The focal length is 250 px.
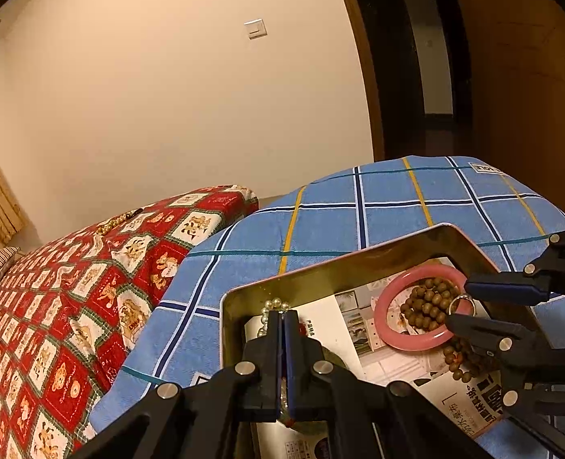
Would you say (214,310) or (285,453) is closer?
(285,453)

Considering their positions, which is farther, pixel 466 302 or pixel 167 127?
pixel 167 127

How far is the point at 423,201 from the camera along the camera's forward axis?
0.879 feet

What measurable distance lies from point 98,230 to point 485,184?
0.780m

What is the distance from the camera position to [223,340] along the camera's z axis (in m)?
0.144

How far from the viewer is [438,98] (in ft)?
7.453

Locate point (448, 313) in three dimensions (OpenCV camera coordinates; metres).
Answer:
(0.110, 0.052, 0.130)

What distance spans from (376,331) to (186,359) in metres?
0.152

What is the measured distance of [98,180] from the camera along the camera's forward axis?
1406mm

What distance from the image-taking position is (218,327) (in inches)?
7.79

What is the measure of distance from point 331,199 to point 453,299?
0.200 metres

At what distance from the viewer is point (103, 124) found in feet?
3.827

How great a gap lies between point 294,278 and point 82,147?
6.116 feet

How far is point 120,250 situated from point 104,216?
1.666 m

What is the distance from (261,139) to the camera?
1.244 meters

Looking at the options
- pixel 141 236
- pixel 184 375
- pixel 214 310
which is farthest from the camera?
pixel 141 236

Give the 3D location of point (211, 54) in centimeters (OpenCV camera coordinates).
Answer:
(-34.3, -87.6, 97.6)

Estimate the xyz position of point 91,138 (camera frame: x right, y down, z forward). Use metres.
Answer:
(-1.258, -0.644, 1.217)

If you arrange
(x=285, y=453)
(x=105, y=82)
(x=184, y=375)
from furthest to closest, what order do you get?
(x=105, y=82) → (x=184, y=375) → (x=285, y=453)

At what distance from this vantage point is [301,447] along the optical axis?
0.110m

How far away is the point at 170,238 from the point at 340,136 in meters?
1.088

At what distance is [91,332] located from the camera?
22.3cm

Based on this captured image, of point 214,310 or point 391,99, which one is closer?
point 214,310
